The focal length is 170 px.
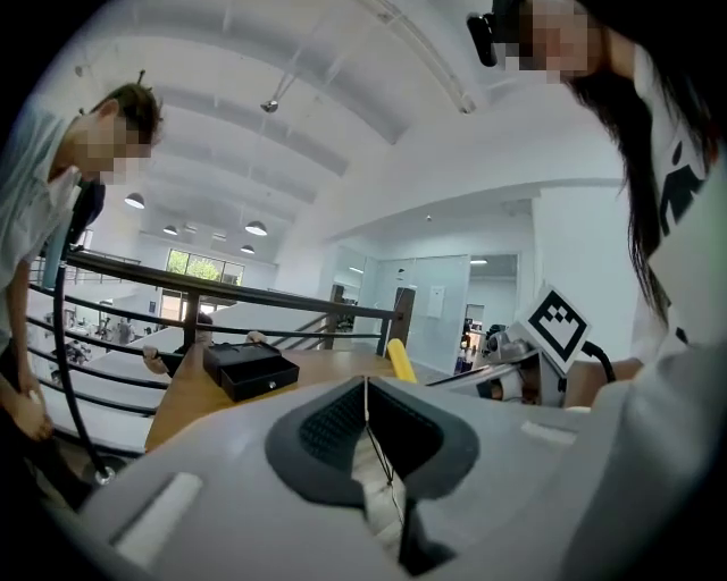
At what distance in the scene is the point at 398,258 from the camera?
401.4 centimetres

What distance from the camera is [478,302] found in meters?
4.84

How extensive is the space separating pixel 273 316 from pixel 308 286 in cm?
153.4

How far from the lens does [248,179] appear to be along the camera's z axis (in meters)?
3.12

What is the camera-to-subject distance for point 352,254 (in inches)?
166.87

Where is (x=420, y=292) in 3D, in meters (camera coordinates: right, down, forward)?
(1.164, 0.013, 3.489)

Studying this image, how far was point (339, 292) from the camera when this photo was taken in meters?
2.60

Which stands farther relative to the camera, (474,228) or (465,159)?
(474,228)

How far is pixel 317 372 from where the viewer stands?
0.64m

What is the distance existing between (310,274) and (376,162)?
2.50 meters

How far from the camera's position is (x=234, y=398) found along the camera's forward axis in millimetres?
332

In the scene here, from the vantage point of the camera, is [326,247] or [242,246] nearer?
[326,247]

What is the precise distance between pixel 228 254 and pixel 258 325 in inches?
181.07

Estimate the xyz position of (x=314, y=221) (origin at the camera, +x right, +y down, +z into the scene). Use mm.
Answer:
(-1157, -1586, 3645)

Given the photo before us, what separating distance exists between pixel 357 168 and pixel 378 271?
249.7 centimetres

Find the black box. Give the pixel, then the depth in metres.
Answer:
(247,370), 0.465 metres

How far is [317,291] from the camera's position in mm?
3424

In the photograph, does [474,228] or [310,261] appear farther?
[310,261]
